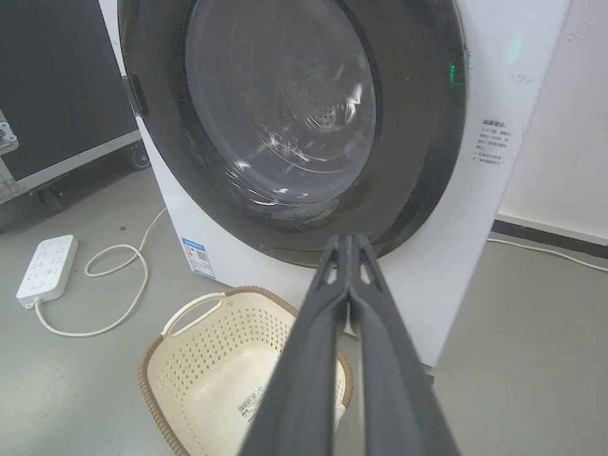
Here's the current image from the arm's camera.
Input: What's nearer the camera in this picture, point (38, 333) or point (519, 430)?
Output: Point (519, 430).
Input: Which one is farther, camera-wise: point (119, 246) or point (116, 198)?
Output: Point (116, 198).
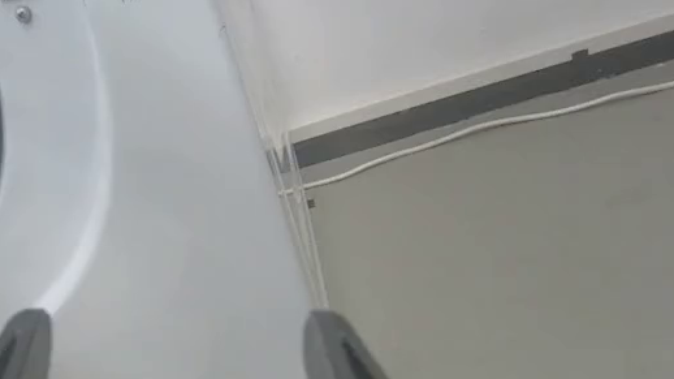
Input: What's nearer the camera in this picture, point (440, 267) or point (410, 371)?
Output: Point (410, 371).
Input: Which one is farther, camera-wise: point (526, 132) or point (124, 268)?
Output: Point (526, 132).
